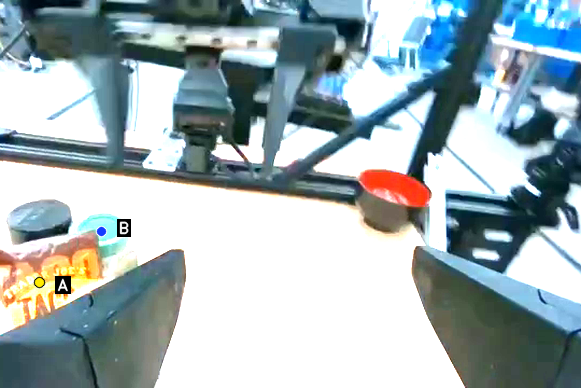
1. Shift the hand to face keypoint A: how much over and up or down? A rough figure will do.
Left: 0.17m, down: 0.08m
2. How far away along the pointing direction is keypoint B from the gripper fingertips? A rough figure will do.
About 0.15m
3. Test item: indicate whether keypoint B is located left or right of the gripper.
Left
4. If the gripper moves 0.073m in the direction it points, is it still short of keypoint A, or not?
Yes
